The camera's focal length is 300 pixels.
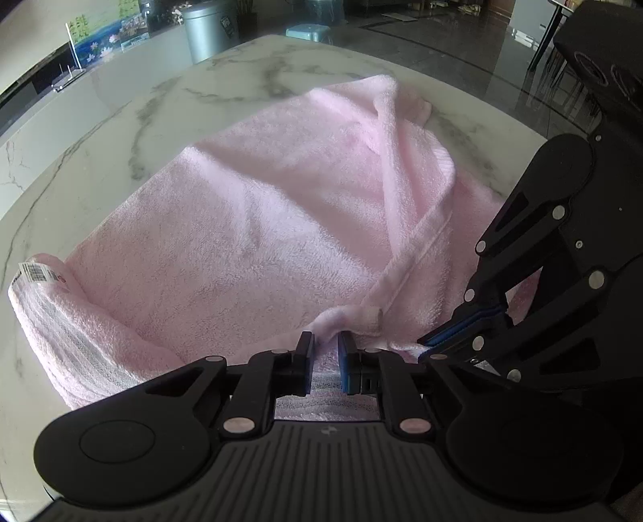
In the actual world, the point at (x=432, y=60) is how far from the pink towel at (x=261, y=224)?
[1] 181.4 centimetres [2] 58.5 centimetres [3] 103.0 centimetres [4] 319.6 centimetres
[1] 181.4 centimetres

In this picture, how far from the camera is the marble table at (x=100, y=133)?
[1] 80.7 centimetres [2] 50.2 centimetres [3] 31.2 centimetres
[3] 31.2 centimetres

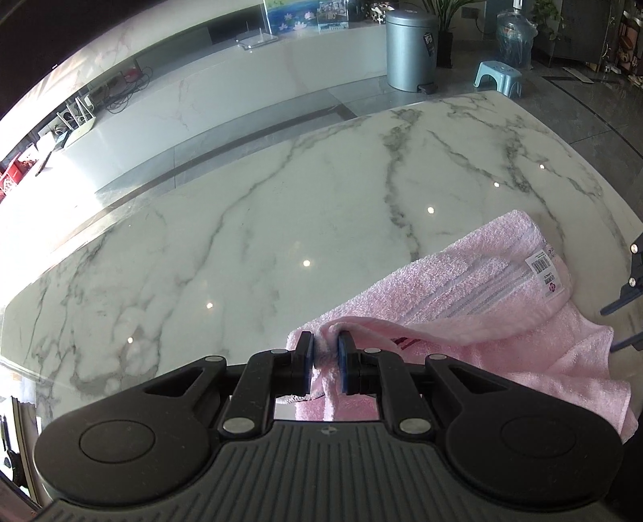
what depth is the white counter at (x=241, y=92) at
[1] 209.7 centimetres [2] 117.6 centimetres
[2] 117.6 centimetres

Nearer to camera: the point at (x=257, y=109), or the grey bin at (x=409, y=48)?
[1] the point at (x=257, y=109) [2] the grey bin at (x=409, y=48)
[2] the grey bin at (x=409, y=48)

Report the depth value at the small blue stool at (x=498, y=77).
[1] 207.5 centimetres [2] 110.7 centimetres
[2] 110.7 centimetres

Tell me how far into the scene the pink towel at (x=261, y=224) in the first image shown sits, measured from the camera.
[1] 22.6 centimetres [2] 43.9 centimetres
[1] 22.6 centimetres

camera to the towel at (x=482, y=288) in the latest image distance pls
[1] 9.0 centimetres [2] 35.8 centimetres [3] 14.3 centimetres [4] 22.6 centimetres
[4] 22.6 centimetres

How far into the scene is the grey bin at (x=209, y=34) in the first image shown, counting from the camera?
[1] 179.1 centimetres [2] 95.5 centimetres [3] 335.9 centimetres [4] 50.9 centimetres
[2] 95.5 centimetres

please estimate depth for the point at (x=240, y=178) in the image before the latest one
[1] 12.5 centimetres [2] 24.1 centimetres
[2] 24.1 centimetres

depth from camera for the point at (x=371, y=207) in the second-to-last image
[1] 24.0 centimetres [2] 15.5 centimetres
[1] 24.0 centimetres

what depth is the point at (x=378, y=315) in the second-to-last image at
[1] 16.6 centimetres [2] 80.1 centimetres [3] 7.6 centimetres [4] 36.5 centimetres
[1] 16.6 centimetres

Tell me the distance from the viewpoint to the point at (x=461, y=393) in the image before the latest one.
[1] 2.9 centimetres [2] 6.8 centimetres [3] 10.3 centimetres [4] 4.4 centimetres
[2] 6.8 centimetres

